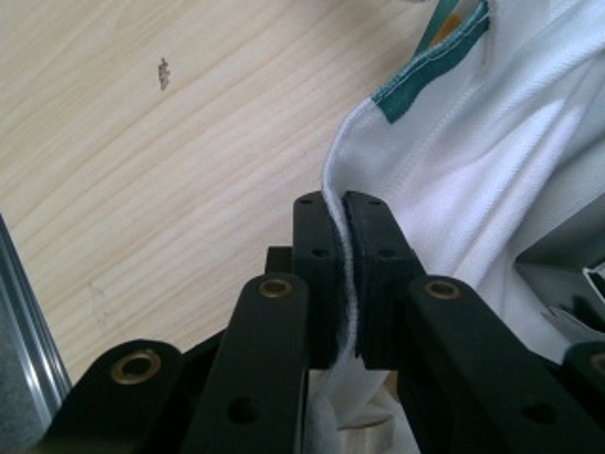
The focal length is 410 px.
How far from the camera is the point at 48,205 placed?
202mm

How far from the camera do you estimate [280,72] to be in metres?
0.176

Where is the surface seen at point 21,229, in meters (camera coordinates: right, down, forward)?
(-0.139, 0.001, 0.205)

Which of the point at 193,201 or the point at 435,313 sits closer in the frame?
the point at 435,313

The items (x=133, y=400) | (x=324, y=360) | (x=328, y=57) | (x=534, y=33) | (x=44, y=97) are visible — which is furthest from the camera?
(x=44, y=97)

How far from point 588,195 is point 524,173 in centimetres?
2.1

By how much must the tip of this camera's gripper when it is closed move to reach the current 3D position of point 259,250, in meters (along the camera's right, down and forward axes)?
(-0.029, 0.002, 0.056)

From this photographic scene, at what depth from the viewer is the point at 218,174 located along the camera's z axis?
17.9cm

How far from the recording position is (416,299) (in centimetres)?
7.3

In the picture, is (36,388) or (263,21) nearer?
(263,21)

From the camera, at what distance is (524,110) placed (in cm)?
12.0

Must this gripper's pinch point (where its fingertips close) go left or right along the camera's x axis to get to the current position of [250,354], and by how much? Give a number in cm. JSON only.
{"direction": "left", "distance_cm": 1.9}

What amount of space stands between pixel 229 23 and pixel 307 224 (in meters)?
0.132

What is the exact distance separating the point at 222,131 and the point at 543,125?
0.124 m

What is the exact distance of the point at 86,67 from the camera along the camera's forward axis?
0.207 metres

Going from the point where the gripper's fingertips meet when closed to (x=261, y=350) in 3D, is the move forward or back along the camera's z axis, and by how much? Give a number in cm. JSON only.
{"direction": "back", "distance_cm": 5.2}

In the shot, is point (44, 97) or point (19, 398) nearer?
point (44, 97)

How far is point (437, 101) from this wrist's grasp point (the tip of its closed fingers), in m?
0.055

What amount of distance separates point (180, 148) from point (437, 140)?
0.114m

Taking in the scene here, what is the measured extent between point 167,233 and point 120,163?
0.043 m

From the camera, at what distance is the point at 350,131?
0.119m

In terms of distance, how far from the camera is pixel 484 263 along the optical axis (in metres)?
0.116

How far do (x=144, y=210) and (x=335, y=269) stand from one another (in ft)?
0.423

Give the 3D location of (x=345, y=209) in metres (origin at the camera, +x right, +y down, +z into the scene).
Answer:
(0.012, -0.005, 0.114)

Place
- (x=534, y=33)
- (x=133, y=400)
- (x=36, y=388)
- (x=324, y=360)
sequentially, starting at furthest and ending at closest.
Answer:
(x=36, y=388)
(x=534, y=33)
(x=324, y=360)
(x=133, y=400)

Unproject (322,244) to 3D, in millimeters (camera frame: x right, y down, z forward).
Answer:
(4, 4, 89)

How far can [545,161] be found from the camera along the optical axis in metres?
0.117
